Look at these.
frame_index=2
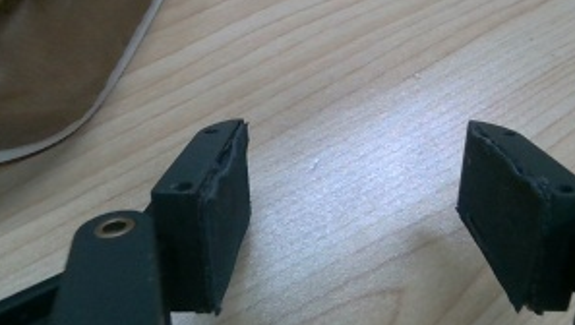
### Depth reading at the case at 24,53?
10.9 cm

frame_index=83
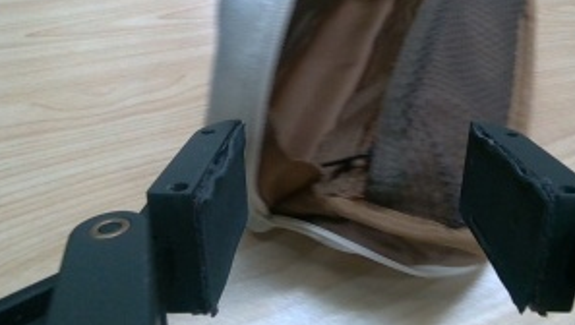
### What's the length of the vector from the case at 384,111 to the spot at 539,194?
8.9 cm

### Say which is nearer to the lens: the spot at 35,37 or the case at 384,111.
the case at 384,111

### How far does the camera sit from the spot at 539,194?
7.2 cm

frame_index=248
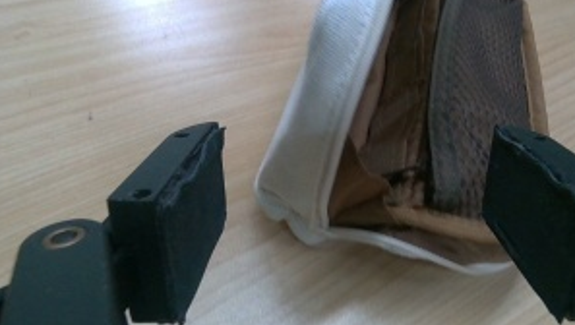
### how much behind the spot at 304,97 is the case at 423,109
5.9 cm

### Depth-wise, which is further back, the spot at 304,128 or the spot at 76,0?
the spot at 76,0

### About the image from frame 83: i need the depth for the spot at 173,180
8.0 cm

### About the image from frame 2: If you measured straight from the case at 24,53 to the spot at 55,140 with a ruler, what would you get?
2.5 cm

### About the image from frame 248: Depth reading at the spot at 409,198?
15.7 cm

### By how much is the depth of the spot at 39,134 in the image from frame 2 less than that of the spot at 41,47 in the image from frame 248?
15.1 cm

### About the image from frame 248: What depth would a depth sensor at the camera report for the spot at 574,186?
7.1 cm

